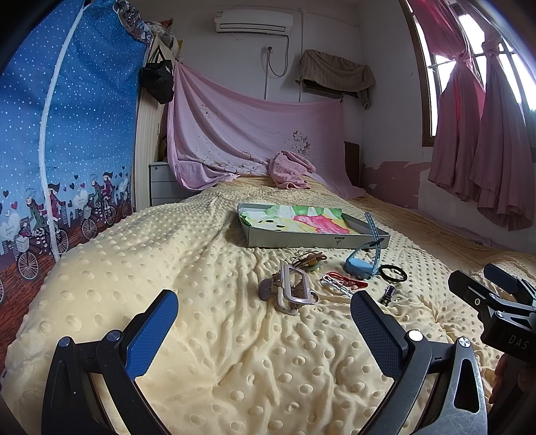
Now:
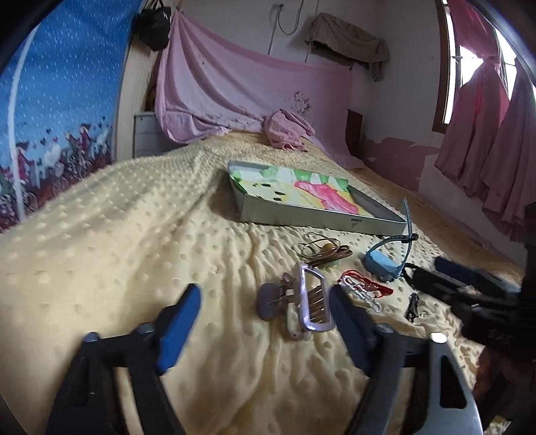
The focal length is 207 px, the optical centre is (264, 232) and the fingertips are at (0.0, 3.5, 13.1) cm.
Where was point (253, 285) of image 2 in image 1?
[256, 281]
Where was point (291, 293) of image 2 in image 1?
[279, 281]
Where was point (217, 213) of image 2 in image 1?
[231, 242]
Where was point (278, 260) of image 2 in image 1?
[274, 267]
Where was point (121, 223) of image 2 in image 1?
[166, 245]
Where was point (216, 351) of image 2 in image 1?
[231, 314]
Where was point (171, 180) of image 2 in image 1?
[194, 220]
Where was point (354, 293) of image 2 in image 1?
[334, 287]
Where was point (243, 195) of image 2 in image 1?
[248, 227]
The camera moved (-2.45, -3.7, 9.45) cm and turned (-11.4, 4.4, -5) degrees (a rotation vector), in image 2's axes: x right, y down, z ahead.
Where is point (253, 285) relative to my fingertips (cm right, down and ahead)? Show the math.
In image 1: (256, 281)
Lens distortion: small
Without the rotation = (256, 281) rotated by (11.4, -4.4, 5) degrees = (238, 238)
Parallax in y = 238 - 285 = -47 px
Pixels from centre = 238 - 232 = 6 px
Depth = (focal length × move down - pixels from centre × move ahead) / parallax = (207 × (-3.7) - 6 × 9.45) / (-47) = (-765.9 - 56.7) / (-47) = -822.6 / (-47) = 17.5 cm
Right of the camera = (x - centre x) × depth / focal length = (253 - 264) × 17.5 / 207 = -0.9 cm
Down from the camera = (y - centre y) × depth / focal length = (285 - 232) × 17.5 / 207 = 4.5 cm
Offset = (right, down, depth) - fingertips = (-0.9, 4.5, 17.5) - (0.0, 3.5, 13.1) = (-0.9, 1.0, 4.4) cm
Between the fingers? no
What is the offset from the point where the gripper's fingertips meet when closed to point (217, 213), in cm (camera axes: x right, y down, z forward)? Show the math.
In image 1: (231, 242)
Lens distortion: small
Without the rotation = (231, 242) rotated by (11.4, -4.4, 5) degrees = (215, 197)
Parallax in y = 197 - 213 = -16 px
Pixels from centre = 197 - 232 = -35 px
Depth = (focal length × move down - pixels from centre × move ahead) / parallax = (207 × (-3.7) - (-35) × 9.45) / (-16) = (-765.9 - (-330.75)) / (-16) = -435.15 / (-16) = 27.2 cm
Right of the camera ≈ -6.3 cm
Down from the camera ≈ -2.6 cm
Offset = (right, down, depth) - fingertips = (-6.3, -2.6, 27.2) - (0.0, 3.5, 13.1) = (-6.3, -6.1, 14.1) cm
Between the fingers? no
